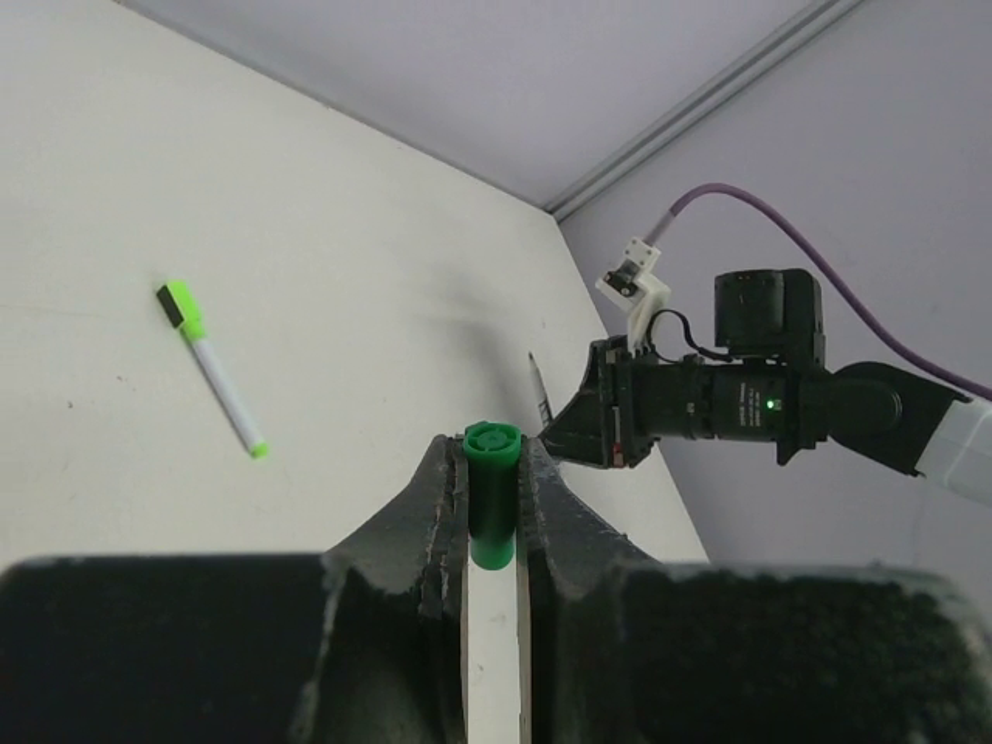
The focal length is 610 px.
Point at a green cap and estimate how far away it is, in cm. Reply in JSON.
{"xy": [490, 445], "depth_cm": 12.8}
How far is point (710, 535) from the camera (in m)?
0.746
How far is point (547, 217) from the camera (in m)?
0.850
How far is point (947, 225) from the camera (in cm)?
63.5
